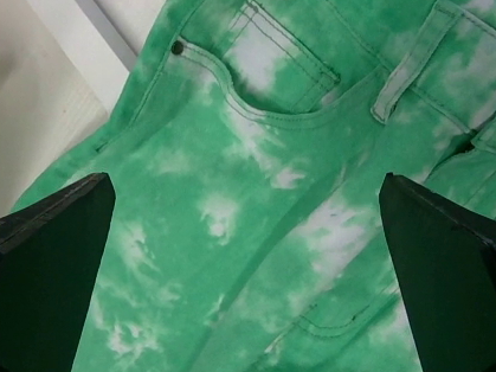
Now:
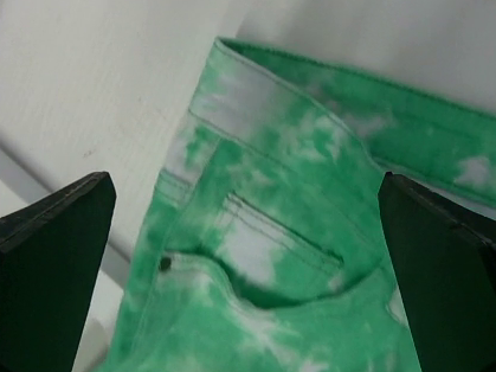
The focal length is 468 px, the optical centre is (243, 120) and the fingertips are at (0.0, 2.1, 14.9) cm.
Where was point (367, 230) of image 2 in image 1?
[369, 37]
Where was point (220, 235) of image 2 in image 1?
[232, 38]
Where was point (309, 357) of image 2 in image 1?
[289, 165]
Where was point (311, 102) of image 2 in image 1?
out of view
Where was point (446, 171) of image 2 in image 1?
out of view
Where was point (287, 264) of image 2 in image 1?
[287, 73]
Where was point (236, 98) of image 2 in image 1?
out of view
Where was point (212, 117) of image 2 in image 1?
out of view
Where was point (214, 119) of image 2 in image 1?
out of view
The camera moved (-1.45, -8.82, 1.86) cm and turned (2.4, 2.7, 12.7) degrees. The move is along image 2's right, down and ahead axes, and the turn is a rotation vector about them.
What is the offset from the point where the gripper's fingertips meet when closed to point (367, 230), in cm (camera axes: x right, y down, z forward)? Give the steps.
In image 1: (369, 37)
Lens distortion: small
With the camera's turn undone = (369, 37) rotated by (-2.4, -2.7, -12.7) degrees = (326, 35)
Disparity in y = 35 - 230 = -195 px
Pixels from centre = 35 - 120 = -85 px
Depth = (focal length * move down - pixels from centre * move ahead) / disparity = (468 * (-8.82) - (-85) * 1.86) / (-195) = (-4127.76 - (-158.1)) / (-195) = -3969.66 / (-195) = 20.4 cm
Right of the camera = (x - centre x) * depth / focal length = (367 - 243) * 20.4 / 468 = 5.4 cm
Down from the camera = (y - centre y) * depth / focal length = (230 - 120) * 20.4 / 468 = 4.8 cm
Offset = (right, down, depth) - fingertips = (5.4, 4.8, 20.4) - (0.0, 2.1, 14.9) = (5.4, 2.7, 5.5) cm
Is that point where the fingertips would close? no
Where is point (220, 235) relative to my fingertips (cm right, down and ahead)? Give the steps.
In image 1: (232, 38)
Lens distortion: small
With the camera's turn undone = (232, 38) rotated by (-2.4, -2.7, -12.7) degrees = (195, 65)
Disparity in y = 65 - 235 = -170 px
Pixels from centre = 65 - 120 = -55 px
Depth = (focal length * move down - pixels from centre * move ahead) / disparity = (468 * (-8.82) - (-55) * 1.86) / (-170) = (-4127.76 - (-102.3)) / (-170) = -4025.46 / (-170) = 23.7 cm
Right of the camera = (x - centre x) * depth / focal length = (220 - 243) * 23.7 / 468 = -1.2 cm
Down from the camera = (y - centre y) * depth / focal length = (235 - 120) * 23.7 / 468 = 5.8 cm
Offset = (right, down, depth) - fingertips = (-1.2, 5.8, 23.7) - (0.0, 2.1, 14.9) = (-1.2, 3.7, 8.8) cm
Is that point where the fingertips would close? no
